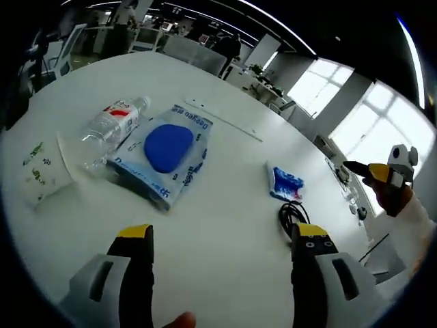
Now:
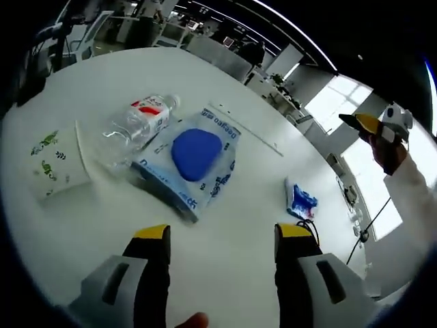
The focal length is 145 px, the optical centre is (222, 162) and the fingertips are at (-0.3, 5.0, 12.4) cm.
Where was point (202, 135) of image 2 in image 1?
[174, 130]
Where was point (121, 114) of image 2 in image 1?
[94, 119]
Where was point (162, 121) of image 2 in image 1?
[132, 121]
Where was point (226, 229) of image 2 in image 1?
[202, 216]
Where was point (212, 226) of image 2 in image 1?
[187, 213]
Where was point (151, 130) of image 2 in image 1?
[122, 130]
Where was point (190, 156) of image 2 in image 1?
[162, 150]
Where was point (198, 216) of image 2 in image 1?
[171, 204]
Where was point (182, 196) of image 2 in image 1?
[155, 186]
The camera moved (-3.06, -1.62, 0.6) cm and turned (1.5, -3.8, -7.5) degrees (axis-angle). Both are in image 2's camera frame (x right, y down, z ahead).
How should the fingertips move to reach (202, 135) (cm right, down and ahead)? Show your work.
In image 1: (174, 130)
Lens distortion: too large to triangulate
Depth by eye: about 25.2 cm
Right of the camera: about -3.6 cm
Down from the camera: about -4.8 cm
From the fingertips = (right, down, depth) - fingertips = (-3.6, -4.8, 25.2) - (-0.3, 5.0, 12.4) = (-3.3, -9.8, 12.8) cm
Between the fingers? no
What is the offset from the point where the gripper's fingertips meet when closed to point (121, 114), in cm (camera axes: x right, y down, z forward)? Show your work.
In image 1: (94, 119)
Lens distortion: too large to triangulate
Depth by eye: about 13.6 cm
Right of the camera: about -12.2 cm
Down from the camera: about -5.8 cm
From the fingertips = (right, down, depth) - fingertips = (-12.2, -5.8, 13.6) - (-0.3, 5.0, 12.4) = (-11.9, -10.8, 1.2) cm
Between the fingers? no
